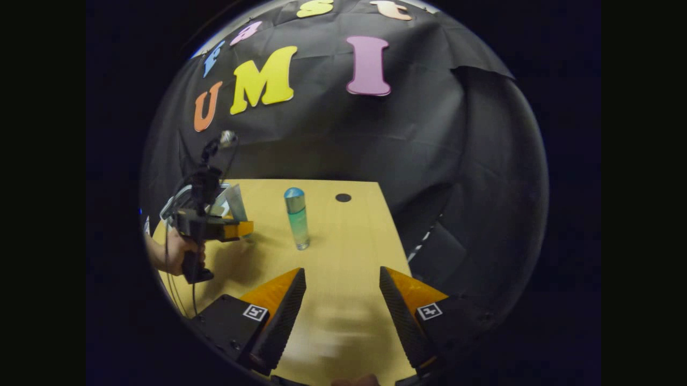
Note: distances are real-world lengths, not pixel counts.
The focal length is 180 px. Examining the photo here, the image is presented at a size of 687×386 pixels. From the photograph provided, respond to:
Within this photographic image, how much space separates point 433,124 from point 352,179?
1.416 feet

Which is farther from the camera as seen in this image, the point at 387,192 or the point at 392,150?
the point at 387,192

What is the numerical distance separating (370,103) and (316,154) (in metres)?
0.31

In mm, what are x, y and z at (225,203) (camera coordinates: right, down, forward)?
(-385, 28, 440)

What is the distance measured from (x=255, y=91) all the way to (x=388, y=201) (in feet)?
2.66

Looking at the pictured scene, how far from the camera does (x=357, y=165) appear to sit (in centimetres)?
65.4

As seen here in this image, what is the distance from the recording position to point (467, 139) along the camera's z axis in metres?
0.57

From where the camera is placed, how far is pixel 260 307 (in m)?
0.07

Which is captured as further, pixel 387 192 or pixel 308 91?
pixel 387 192

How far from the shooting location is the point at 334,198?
21.87 inches

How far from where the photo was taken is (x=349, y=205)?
51.7 cm

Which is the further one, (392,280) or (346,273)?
(346,273)

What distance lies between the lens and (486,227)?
1.701 ft

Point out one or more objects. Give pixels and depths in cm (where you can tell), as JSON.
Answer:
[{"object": "tube", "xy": [235, 201]}, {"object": "teal bottle", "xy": [297, 217], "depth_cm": 28.6}, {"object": "suitcase", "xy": [174, 206]}]

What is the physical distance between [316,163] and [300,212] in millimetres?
416

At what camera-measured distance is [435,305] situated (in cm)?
6.5

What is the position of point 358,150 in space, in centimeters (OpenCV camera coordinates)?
(5.0, -19.5, 62.2)

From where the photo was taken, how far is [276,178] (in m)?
0.70
